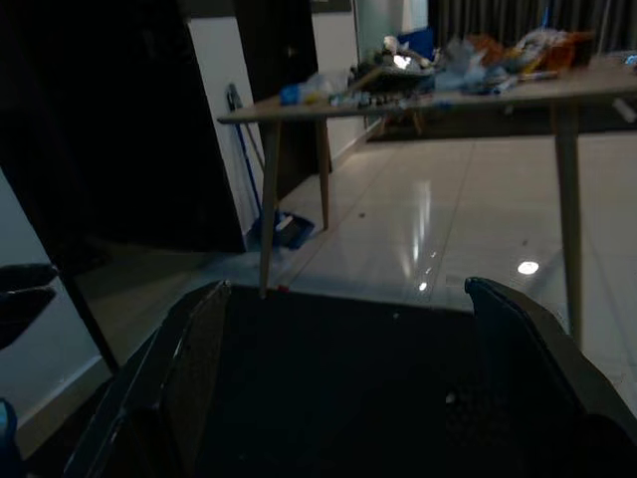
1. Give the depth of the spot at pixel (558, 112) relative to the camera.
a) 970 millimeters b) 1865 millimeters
a)
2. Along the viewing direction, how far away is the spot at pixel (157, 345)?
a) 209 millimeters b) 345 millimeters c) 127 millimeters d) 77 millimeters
d)
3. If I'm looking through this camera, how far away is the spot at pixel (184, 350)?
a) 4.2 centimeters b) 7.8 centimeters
b)
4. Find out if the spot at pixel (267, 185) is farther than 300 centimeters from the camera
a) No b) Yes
a)
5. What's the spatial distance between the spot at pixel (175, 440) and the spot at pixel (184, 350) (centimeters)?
1.6 centimeters
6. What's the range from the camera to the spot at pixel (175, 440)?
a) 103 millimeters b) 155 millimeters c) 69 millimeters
c)
